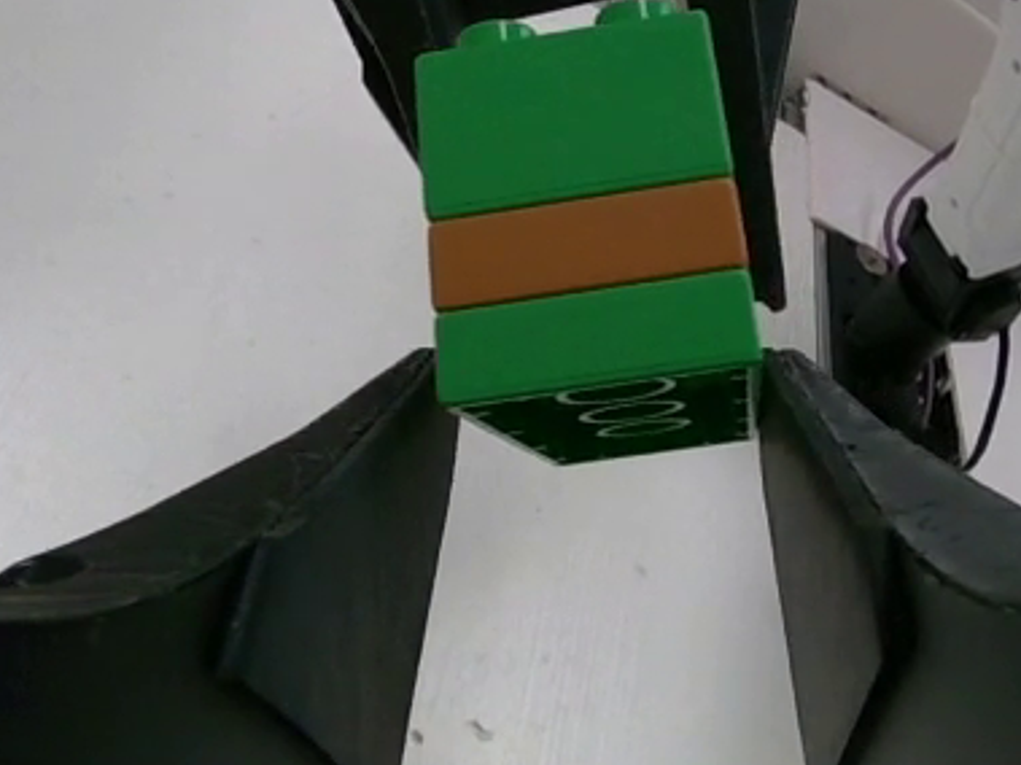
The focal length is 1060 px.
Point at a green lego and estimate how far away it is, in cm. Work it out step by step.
Pixel: (629, 367)
Edge pixels: (443, 398), (757, 350)
Apparent size = sqrt((757 - 443)^2 + (398 - 350)^2) = 318 px
True size: about 3.0 cm
Depth = focal length * true size / apparent size = 1060 * 3.0 / 318 = 10.0 cm
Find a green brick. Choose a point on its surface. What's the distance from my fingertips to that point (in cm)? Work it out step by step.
Where the fingertips would meet: at (599, 369), depth: about 14.9 cm
Green brick: at (607, 106), depth: about 10.9 cm
Forward = object depth - fingertip depth = 10.9 - 14.9 = -4.0 cm
Right of the fingertips: about 0.2 cm
Down from the fingertips: about -3.1 cm
Total distance = sqrt(forward^2 + right^2 + down^2) = sqrt((-4.0)^2 + 0.2^2 + (-3.1)^2) = 5.1 cm
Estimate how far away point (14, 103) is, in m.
0.48
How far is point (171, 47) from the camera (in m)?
0.56
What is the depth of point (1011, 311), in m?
0.64
